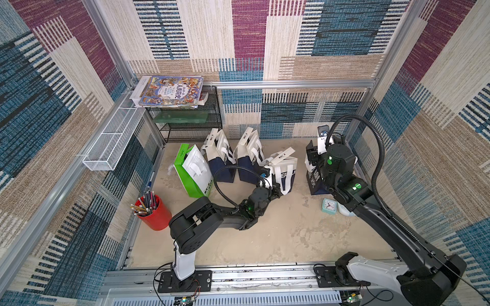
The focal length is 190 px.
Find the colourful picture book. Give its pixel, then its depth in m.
(170, 91), 0.817 m
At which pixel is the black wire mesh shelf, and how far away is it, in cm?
(174, 132), 121.6 cm
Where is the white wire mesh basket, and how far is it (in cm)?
(106, 152), 72.0 cm
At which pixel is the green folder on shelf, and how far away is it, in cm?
(166, 116), 100.2 cm
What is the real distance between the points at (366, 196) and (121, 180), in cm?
95.2
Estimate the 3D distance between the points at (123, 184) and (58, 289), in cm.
41.3
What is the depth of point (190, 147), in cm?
83.1
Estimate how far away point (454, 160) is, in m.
0.623
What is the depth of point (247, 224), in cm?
68.0
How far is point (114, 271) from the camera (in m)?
0.818
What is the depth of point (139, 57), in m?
0.860
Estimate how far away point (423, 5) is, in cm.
71.3
